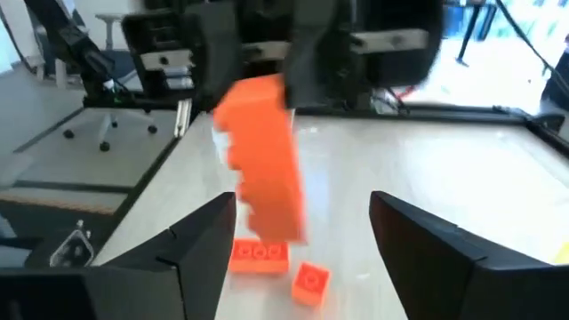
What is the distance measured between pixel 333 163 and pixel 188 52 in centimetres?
37.7

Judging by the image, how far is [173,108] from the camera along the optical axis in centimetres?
66.3

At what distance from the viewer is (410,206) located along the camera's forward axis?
0.305 feet

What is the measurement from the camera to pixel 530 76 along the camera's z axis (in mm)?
3246

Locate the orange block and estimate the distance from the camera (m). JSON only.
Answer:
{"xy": [264, 155], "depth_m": 0.100}

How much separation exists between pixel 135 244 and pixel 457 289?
1.200 ft

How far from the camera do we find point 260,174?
102mm

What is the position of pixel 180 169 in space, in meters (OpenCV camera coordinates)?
(-0.169, 0.020, 0.480)

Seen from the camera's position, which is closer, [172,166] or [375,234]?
[375,234]

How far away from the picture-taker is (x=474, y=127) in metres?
0.62

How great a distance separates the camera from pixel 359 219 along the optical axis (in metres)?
0.39

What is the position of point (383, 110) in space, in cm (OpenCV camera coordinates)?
(22.4, -10.4, 64.5)

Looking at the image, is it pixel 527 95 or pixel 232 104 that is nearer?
pixel 232 104

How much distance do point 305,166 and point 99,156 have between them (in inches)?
80.09

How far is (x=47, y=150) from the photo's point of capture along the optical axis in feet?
6.85

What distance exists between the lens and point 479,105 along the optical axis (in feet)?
2.21

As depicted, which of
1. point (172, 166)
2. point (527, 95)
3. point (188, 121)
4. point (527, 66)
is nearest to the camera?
point (172, 166)

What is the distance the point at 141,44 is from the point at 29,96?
3723mm
